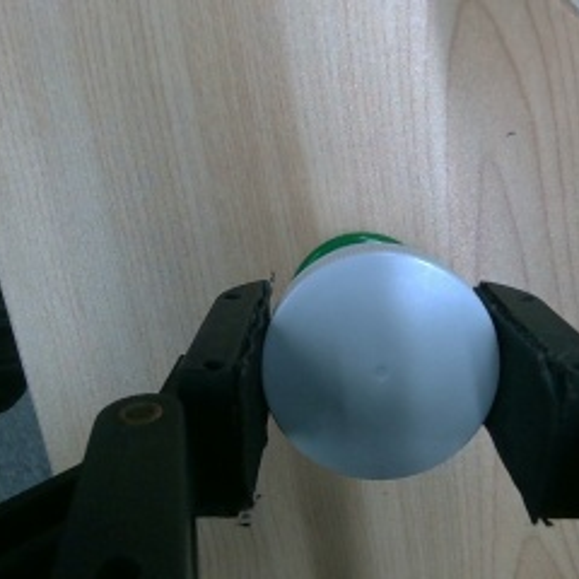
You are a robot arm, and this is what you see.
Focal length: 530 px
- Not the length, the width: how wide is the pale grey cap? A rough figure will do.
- Roughly 4 cm.
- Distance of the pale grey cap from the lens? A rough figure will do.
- Roughly 8 cm.
